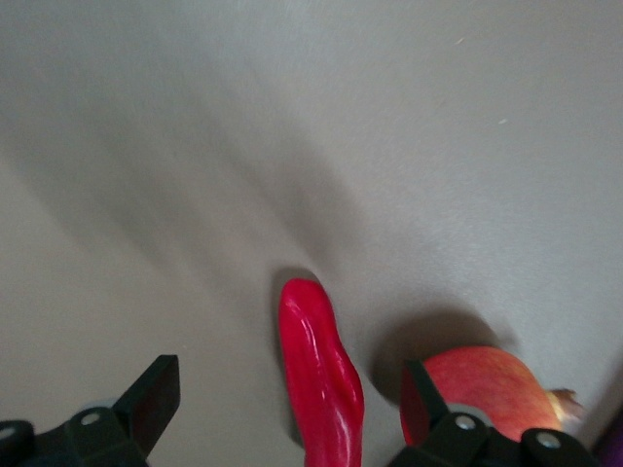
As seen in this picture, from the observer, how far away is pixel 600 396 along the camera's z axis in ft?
0.766

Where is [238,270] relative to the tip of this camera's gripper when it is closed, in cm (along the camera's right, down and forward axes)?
(-3.4, -4.3, 5.4)

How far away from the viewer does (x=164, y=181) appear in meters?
0.205

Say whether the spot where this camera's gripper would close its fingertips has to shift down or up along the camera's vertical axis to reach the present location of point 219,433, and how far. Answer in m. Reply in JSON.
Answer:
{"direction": "down", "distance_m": 0.069}

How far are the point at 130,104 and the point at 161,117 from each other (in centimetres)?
1.7

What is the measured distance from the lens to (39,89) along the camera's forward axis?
194 millimetres

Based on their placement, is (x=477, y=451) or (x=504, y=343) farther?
(x=504, y=343)

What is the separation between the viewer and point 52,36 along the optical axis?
0.612ft

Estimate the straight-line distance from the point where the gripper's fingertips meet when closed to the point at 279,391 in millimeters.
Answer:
85

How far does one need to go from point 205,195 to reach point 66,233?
0.281 ft

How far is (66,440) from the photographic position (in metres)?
0.099

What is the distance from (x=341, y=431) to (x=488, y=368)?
3.34 inches

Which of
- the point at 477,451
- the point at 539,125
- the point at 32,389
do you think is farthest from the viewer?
the point at 32,389

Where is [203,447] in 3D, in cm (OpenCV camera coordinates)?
(-7.5, 14.2, 25.4)

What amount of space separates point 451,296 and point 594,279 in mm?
81

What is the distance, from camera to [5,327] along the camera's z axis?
0.233 metres

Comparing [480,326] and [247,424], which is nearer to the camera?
[480,326]

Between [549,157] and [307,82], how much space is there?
13.2 centimetres

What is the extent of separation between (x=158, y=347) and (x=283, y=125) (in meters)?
0.155

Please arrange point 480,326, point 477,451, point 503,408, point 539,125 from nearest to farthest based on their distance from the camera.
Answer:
point 477,451 < point 503,408 < point 539,125 < point 480,326

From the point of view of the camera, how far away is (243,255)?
0.215 m

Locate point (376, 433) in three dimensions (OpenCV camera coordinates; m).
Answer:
(0.041, 0.129, 0.247)

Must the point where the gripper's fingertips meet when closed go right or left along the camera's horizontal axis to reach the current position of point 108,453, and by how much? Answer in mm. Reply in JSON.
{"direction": "left", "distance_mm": 37}

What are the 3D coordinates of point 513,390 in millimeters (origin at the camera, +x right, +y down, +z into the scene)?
(94, 72, 176)

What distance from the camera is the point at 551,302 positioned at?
0.713 ft

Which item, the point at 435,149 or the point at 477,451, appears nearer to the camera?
the point at 477,451

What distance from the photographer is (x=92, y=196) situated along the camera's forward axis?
20.8 centimetres
